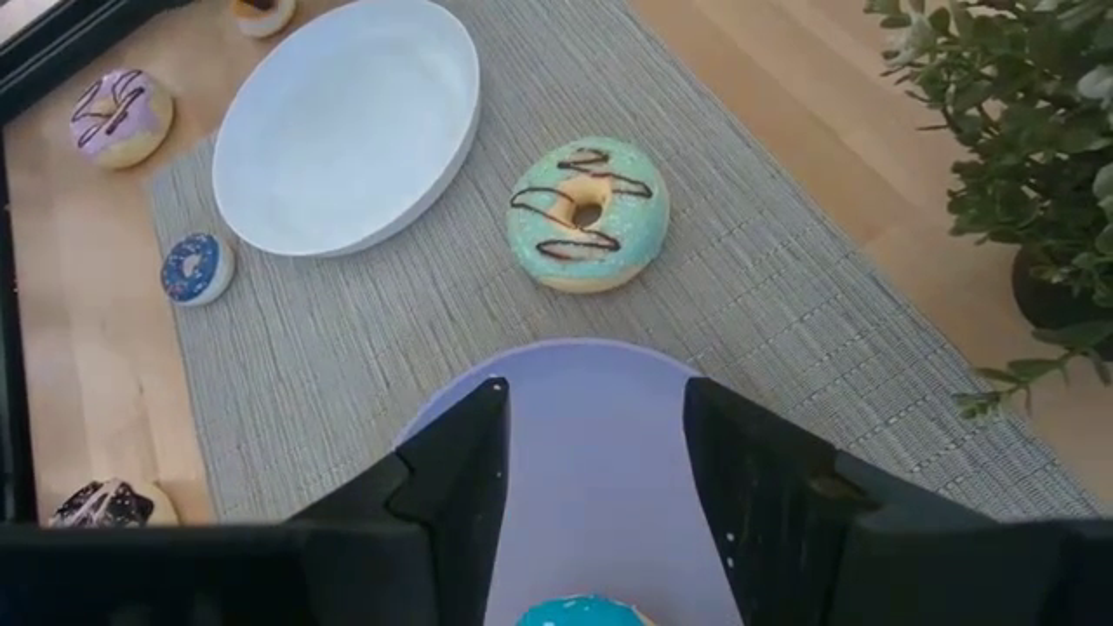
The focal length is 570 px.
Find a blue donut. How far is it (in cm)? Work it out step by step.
Position in the image: (199, 261)
Opposite edges: (166, 290), (228, 249)
Size in the image = sqrt((228 - 166)^2 + (290 - 249)^2) = 74 px
Real size: about 5.0 cm
Distance = focal length * real size / size in the image = 570 * 5.0 / 74 = 38.5 cm
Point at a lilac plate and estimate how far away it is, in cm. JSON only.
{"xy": [604, 536], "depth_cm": 25.3}
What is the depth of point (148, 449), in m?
0.35
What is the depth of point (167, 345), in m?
0.37
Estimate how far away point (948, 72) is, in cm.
14.2
